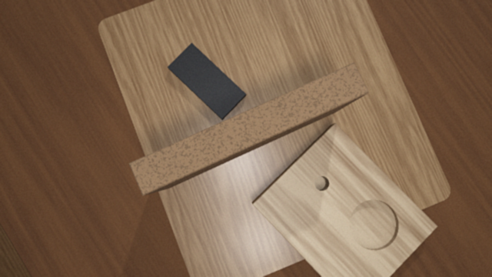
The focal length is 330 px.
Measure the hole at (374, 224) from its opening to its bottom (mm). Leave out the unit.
6
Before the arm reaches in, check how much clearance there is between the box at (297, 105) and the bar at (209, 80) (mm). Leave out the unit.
14
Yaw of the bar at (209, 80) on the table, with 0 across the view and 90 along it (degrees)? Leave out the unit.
44
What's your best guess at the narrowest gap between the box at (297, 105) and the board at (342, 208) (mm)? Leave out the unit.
9
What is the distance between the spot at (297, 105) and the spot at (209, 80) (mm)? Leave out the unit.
112
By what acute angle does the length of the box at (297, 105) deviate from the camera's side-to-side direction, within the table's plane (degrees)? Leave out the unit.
25
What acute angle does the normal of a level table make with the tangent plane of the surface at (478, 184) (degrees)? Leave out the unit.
90
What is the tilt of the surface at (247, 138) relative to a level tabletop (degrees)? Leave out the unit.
0
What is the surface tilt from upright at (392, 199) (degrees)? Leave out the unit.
90
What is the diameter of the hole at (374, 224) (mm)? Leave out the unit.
44
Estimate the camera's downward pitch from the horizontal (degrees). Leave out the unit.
85
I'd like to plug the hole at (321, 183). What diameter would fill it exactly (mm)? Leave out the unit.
13
